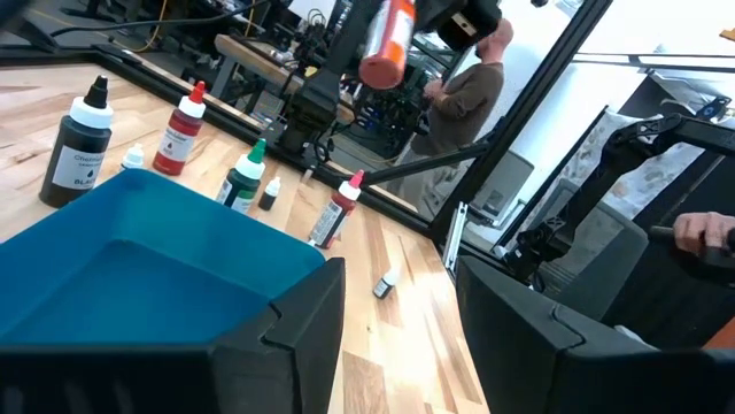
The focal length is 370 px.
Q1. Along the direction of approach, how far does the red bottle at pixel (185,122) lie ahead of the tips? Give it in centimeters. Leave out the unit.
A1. 35.3

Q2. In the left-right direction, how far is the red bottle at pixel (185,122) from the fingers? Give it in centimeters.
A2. 23.1 left

